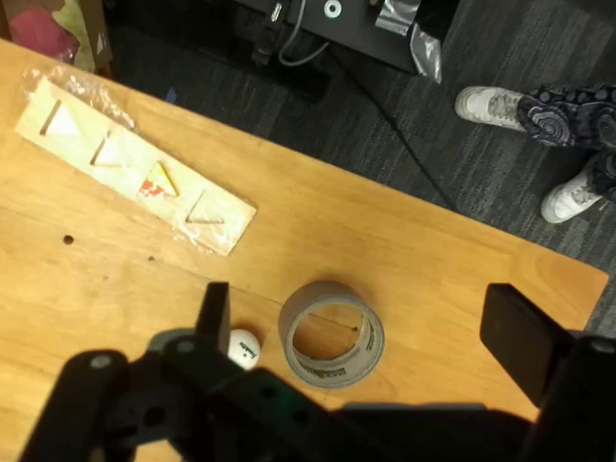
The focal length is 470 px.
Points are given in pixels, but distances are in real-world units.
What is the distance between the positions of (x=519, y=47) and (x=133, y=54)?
41.43 inches

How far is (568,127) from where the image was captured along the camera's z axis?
3.489ft

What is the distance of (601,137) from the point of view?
3.259 ft

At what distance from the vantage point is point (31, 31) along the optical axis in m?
1.129

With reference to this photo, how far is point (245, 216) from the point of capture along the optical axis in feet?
1.411

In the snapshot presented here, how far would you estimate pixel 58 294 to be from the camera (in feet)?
1.407

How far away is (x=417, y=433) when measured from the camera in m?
0.092

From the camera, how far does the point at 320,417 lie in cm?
8.6

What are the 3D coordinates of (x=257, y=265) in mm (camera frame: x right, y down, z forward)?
(-49, 34, 453)

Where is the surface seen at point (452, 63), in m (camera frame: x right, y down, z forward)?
(0.397, -0.465, 1.353)

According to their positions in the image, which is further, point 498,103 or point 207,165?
point 498,103

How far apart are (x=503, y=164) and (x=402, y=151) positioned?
301 mm

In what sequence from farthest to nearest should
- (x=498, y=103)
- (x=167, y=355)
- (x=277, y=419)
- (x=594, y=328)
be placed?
(x=594, y=328), (x=498, y=103), (x=167, y=355), (x=277, y=419)

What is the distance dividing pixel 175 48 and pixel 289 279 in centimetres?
99.2

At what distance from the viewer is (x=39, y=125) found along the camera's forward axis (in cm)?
39.1

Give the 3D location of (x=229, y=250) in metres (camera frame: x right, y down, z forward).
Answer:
(-0.073, 0.018, 0.434)

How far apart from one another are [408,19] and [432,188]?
902mm

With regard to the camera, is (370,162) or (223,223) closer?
(223,223)

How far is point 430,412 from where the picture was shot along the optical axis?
0.099 meters

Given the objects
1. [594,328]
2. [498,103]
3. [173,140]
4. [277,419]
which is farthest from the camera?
[594,328]

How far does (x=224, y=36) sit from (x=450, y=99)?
0.646 meters

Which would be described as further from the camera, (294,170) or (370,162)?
(370,162)

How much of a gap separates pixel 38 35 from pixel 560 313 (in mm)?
1254
